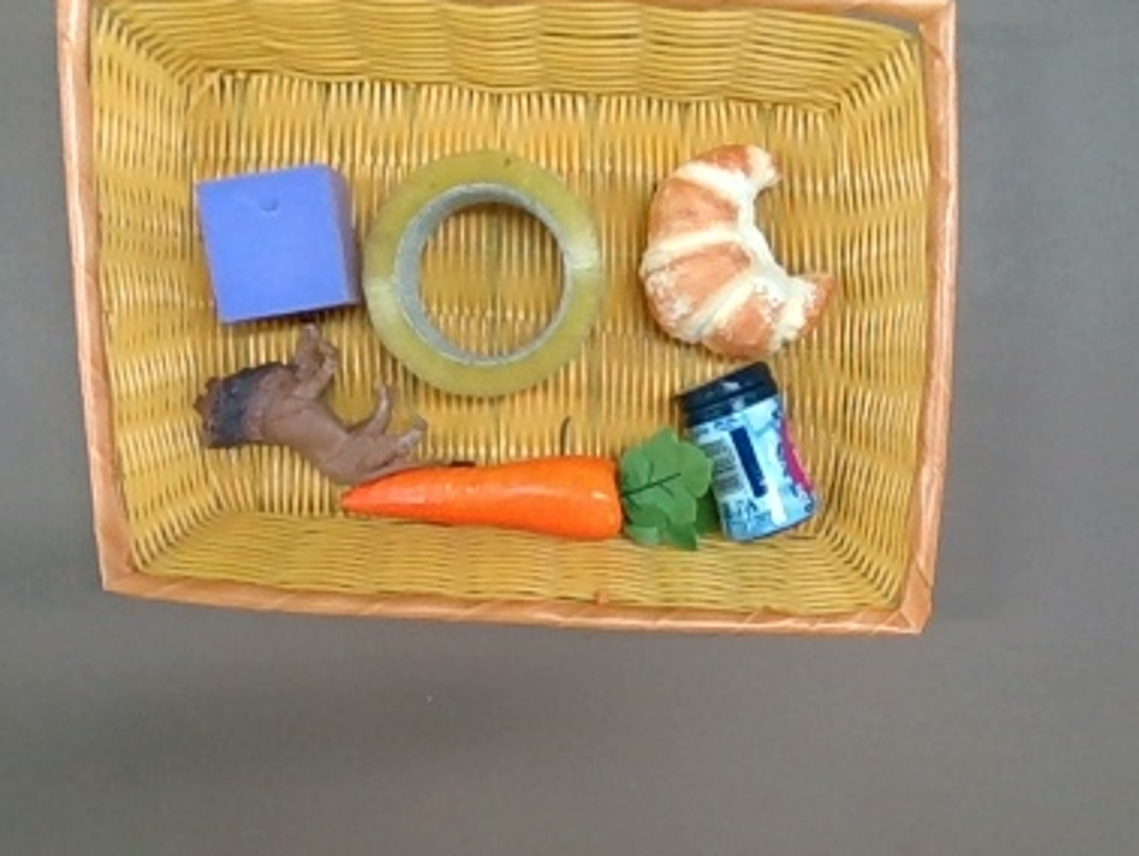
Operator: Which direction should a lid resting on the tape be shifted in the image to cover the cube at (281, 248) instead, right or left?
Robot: left
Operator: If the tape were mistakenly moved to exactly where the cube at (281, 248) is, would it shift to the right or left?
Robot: left
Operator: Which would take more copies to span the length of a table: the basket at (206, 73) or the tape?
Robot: the tape
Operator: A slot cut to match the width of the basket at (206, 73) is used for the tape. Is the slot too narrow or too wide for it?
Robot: too wide
